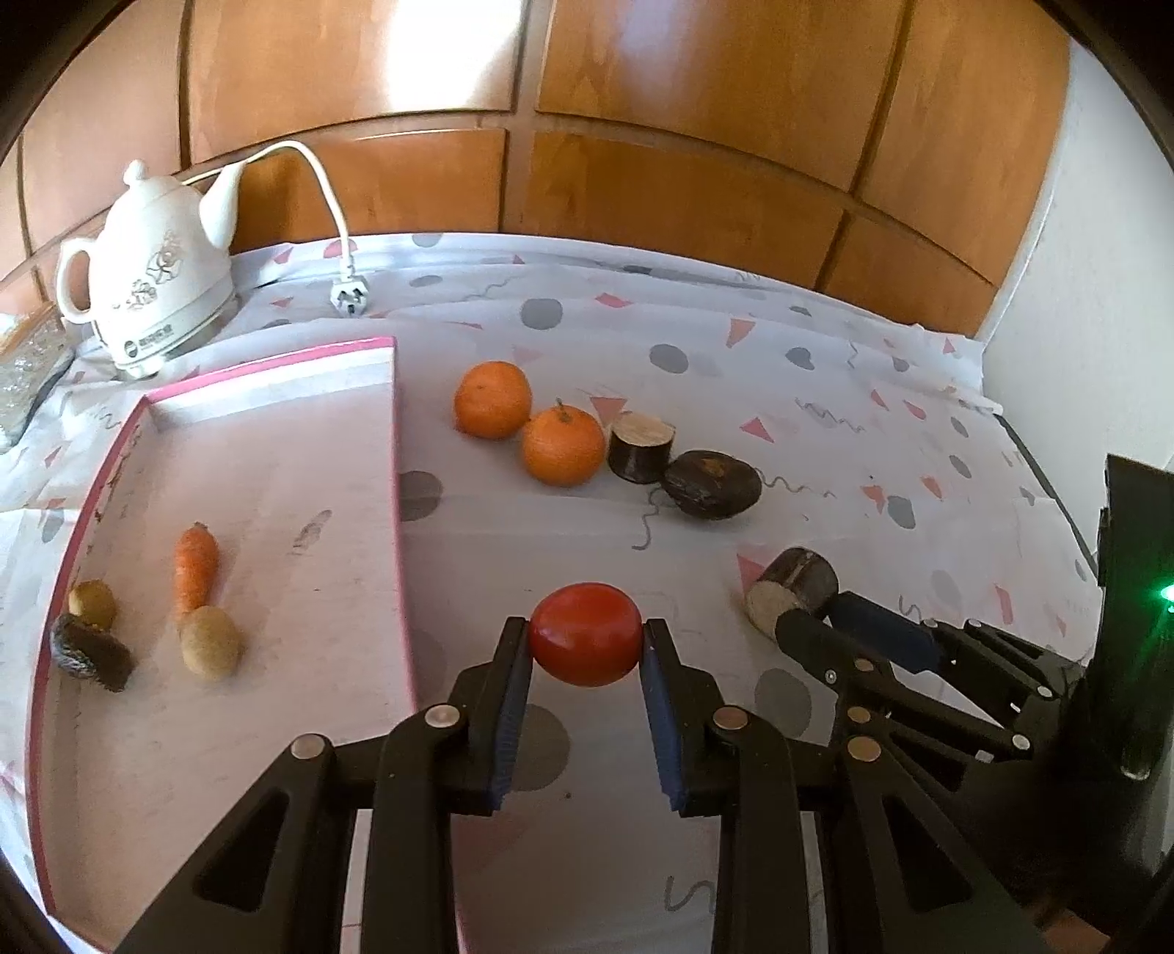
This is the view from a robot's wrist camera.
Prompt: Determine whether the tomato @ x=585, y=630 is wider than 1.5 centimetres.
Response: yes

Prompt: depth from camera for the tomato @ x=585, y=630
A rough figure will do. Don't use digits.
Response: eleven centimetres

Prompt: camera to the pale round fruit @ x=210, y=637 distance pls
A rough figure will do. Don't use digits.
Response: twelve centimetres

